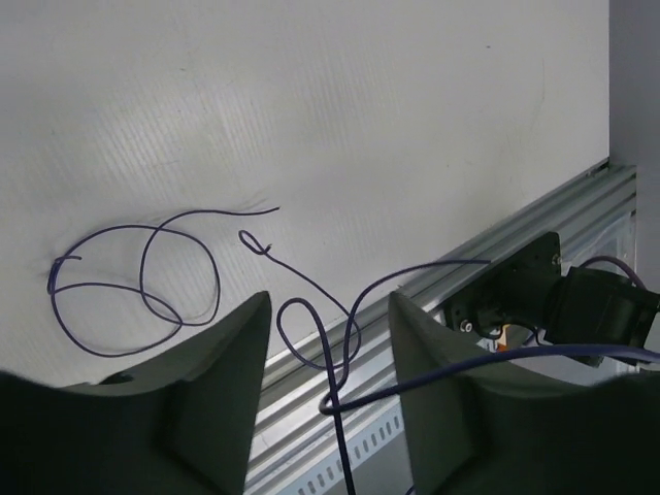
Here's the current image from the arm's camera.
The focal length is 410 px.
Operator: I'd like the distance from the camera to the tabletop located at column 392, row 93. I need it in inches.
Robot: 14in
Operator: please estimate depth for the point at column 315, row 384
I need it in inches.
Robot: 14in
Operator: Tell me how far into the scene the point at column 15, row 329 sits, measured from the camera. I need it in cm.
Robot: 24cm
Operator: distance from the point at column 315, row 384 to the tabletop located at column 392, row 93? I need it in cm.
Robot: 26cm
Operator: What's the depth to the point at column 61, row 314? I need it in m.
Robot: 0.25m
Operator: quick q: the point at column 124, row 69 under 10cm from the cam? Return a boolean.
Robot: False
